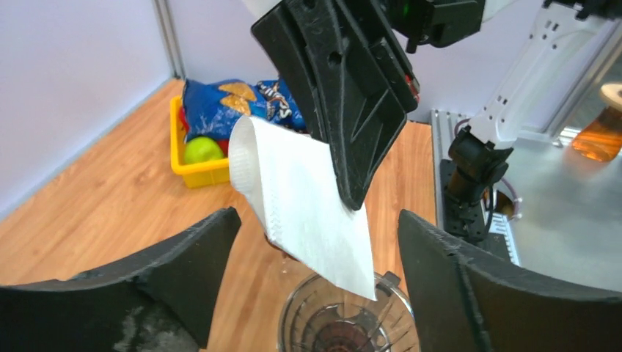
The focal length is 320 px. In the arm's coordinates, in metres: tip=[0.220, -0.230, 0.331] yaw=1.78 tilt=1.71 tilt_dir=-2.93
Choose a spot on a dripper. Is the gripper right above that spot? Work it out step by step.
Dripper: at (345, 323)
Going straight down, the gripper lands at: (313, 215)
Gap right in the image ≈ 0.027 m
Gap up in the image ≈ 0.019 m, ignoring height (the point only appears below the landing spot because of the viewpoint)
Image right, in the arm's axes = (cos(yaw), sin(yaw)) = (cos(1.78), sin(1.78)) = (-0.208, 0.978)
Image up, in the arm's axes = (-sin(yaw), cos(yaw)) = (-0.978, -0.208)
Move = gap right × image right + gap up × image up = 0.027 × (-0.208, 0.978) + 0.019 × (-0.978, -0.208) = (-0.024, 0.022) m
Goal = tip + move = (0.220, -0.230) + (-0.024, 0.022) = (0.196, -0.208) m
Length of the move = √((-0.024)² + 0.022²) = 0.033 m
Lined up (within 0.02 m)? 0.033 ≥ 0.02, so no
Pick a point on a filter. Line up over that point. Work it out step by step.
Filter: at (301, 213)
Going straight down, the gripper lands at: (313, 215)
Gap right in the image ≈ -0.006 m
Gap up in the image ≈ -0.008 m
Image right, in the arm's axes = (cos(yaw), sin(yaw)) = (cos(1.78), sin(1.78)) = (-0.208, 0.978)
Image up, in the arm's axes = (-sin(yaw), cos(yaw)) = (-0.978, -0.208)
Move = gap right × image right + gap up × image up = -0.006 × (-0.208, 0.978) + (-0.008) × (-0.978, -0.208) = (0.009, -0.004) m
Goal = tip + move = (0.220, -0.230) + (0.009, -0.004) = (0.229, -0.234) m
Length of the move = √(0.009² + (-0.004)²) = 0.010 m
Lined up before moving (within 0.02 m)? 0.010 < 0.02, so yes
